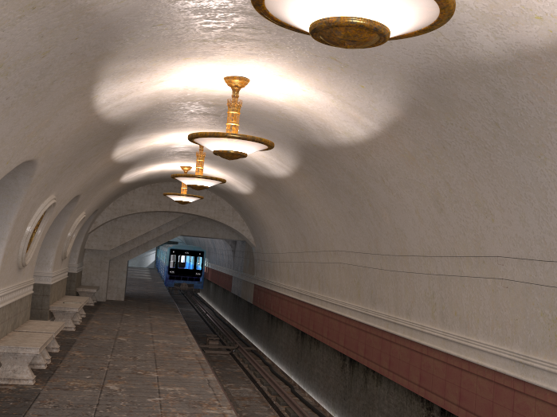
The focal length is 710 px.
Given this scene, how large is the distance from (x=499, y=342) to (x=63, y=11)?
5.34m

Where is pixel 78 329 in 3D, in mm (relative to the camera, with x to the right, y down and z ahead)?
(-4428, 2676, 15767)

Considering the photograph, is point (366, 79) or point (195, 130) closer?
point (366, 79)

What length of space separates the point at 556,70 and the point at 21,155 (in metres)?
5.32

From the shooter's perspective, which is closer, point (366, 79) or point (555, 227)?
point (555, 227)

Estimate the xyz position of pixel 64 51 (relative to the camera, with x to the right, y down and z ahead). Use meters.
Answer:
(-1.65, -1.22, 5.52)

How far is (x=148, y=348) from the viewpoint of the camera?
1360 cm

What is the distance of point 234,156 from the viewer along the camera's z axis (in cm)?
812

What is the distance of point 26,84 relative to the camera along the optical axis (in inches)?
223

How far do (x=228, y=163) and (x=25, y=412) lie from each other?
8478 mm

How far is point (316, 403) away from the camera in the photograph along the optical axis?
1450 centimetres

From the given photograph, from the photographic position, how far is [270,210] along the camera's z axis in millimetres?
17640

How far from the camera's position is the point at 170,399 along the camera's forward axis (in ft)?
30.4

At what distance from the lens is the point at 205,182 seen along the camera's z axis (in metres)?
12.7

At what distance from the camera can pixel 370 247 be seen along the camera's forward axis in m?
11.3

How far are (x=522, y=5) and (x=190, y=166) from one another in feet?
44.9

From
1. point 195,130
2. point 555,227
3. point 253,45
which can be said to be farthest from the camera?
point 195,130

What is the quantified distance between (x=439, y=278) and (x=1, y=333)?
611cm

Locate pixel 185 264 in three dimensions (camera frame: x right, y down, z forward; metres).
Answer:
(-5.24, 3.16, 39.88)

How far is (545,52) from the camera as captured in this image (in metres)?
4.76

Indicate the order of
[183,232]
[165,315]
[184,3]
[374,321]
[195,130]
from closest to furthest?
[184,3] < [374,321] < [195,130] < [165,315] < [183,232]

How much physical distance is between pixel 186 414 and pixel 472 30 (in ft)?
18.6

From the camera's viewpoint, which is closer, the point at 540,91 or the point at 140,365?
the point at 540,91
